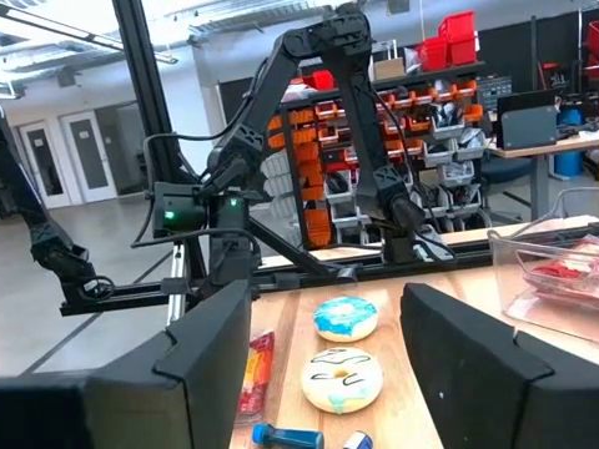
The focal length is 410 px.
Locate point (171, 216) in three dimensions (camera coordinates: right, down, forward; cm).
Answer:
(-16.8, -1.1, 51.8)

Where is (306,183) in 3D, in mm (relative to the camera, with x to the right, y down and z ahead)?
(45, -271, 2682)

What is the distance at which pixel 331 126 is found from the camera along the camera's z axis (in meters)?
2.335

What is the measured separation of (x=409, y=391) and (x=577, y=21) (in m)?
5.167

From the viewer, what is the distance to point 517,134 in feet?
6.920

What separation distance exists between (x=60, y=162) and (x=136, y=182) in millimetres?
990

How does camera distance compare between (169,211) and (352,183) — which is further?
(352,183)

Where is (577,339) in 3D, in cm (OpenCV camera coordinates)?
(30.0, 12.5, 43.7)

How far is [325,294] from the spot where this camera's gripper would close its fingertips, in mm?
570

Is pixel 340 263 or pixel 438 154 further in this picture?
pixel 438 154

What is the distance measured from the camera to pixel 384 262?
2.274ft

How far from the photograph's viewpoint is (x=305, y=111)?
2456 millimetres

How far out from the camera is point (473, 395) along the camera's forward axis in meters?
0.072

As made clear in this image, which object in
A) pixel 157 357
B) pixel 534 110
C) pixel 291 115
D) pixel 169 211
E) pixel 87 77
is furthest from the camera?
pixel 87 77

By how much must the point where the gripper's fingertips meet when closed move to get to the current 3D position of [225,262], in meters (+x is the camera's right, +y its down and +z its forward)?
(-0.105, 0.031, 0.415)

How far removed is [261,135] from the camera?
558 millimetres

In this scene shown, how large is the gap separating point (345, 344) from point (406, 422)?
15.4 centimetres

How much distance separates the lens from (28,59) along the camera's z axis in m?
4.321

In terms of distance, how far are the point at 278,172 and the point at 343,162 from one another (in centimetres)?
74.0

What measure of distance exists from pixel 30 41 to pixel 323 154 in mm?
3656

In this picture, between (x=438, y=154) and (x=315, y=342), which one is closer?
(x=315, y=342)

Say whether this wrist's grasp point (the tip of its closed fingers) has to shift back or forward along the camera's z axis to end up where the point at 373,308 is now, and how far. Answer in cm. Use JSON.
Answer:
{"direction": "forward", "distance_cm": 42.4}

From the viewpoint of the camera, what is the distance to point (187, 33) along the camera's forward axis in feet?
15.190

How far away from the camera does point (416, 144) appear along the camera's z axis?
2.160 metres

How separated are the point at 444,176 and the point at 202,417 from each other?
226.6cm

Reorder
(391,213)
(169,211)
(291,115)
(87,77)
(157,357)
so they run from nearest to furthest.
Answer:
1. (157,357)
2. (169,211)
3. (391,213)
4. (291,115)
5. (87,77)

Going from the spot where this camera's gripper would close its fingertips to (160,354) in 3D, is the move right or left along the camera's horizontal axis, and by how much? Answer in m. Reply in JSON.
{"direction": "left", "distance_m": 0.029}
